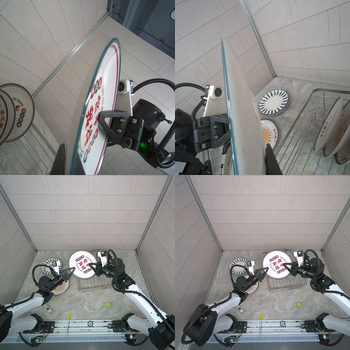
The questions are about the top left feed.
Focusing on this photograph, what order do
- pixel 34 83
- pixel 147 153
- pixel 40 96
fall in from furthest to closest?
1. pixel 40 96
2. pixel 34 83
3. pixel 147 153

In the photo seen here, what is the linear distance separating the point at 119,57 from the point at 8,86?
1.163 feet

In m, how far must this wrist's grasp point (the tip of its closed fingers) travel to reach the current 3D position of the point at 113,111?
0.146

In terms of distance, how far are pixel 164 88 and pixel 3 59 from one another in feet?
3.211

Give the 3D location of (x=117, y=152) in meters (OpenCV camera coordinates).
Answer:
(0.193, 0.406, 0.687)

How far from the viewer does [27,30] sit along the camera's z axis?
0.453 m

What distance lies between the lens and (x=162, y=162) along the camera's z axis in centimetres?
30.7

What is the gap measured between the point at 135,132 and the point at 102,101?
4.00 inches

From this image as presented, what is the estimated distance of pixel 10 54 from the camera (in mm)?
450

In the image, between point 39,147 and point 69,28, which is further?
point 69,28

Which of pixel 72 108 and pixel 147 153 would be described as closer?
pixel 147 153

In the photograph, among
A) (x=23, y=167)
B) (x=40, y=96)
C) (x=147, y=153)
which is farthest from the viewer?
(x=40, y=96)

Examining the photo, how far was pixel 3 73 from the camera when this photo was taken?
1.568 ft

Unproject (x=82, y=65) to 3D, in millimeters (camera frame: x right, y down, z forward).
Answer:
(-51, -166, 834)

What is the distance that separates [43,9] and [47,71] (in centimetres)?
40.9

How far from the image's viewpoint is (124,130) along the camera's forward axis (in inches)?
8.99

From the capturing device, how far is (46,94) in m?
0.814

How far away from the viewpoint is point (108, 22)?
87.5 centimetres

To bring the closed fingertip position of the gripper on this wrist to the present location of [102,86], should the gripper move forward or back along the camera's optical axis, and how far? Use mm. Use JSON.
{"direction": "forward", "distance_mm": 81}

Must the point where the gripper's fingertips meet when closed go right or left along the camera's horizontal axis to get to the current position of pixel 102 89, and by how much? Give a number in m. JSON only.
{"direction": "right", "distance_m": 0.045}

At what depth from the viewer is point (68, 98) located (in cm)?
79.5

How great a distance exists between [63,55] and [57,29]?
0.225m

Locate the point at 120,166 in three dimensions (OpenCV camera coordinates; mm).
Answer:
(208, 483, 670)

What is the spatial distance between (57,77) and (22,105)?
20.94 inches

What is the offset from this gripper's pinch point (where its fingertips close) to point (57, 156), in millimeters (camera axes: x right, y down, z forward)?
(-1, -7, -20)

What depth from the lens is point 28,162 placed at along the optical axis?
349 millimetres

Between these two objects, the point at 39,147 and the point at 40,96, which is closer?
the point at 39,147
